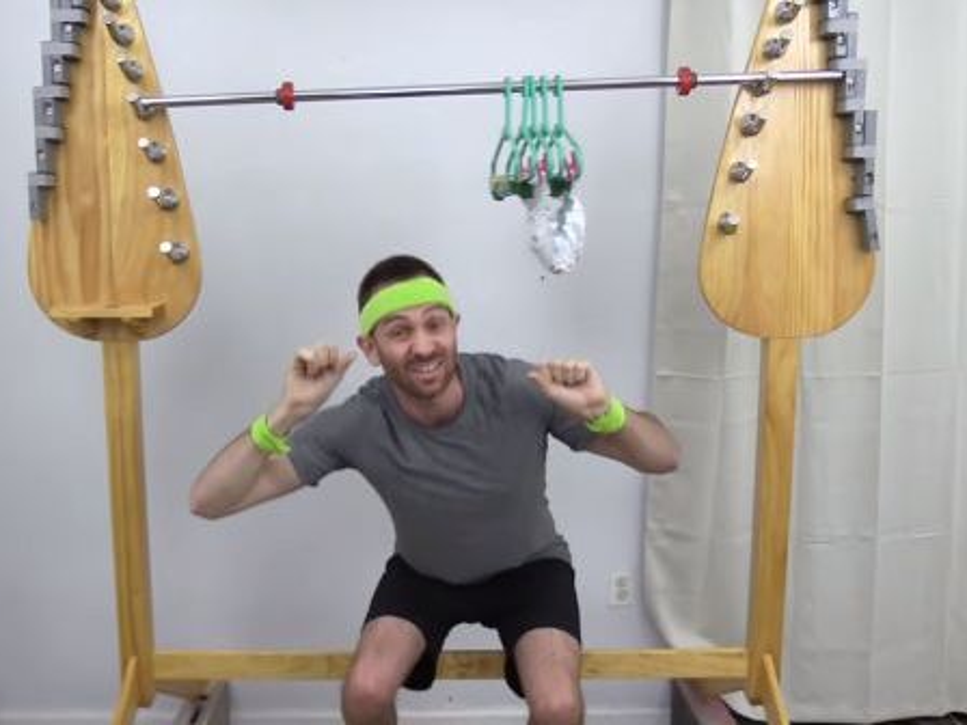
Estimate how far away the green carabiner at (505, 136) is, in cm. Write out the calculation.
Opposite edges: (503, 81), (498, 201)
Physical span ≈ 17.4 cm
Span in the image = sqrt((503 - 498)^2 + (201 - 81)^2) = 120 px
Focal length ≈ 940 px
Distance from the camera = focal length * physical span / span in the image = 940 * 17.4 / 120 = 136.3 cm
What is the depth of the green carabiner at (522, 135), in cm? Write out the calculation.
Opposite edges: (522, 78), (525, 197)
Physical span ≈ 17.3 cm
Span in the image = sqrt((525 - 522)^2 + (197 - 78)^2) = 119 px
Distance from the camera = focal length * physical span / span in the image = 940 * 17.3 / 119 = 136.7 cm
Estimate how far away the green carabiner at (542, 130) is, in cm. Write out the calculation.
Opposite edges: (543, 76), (542, 184)
Physical span ≈ 15.7 cm
Span in the image = sqrt((543 - 542)^2 + (184 - 76)^2) = 108 px
Distance from the camera = focal length * physical span / span in the image = 940 * 15.7 / 108 = 136.6 cm
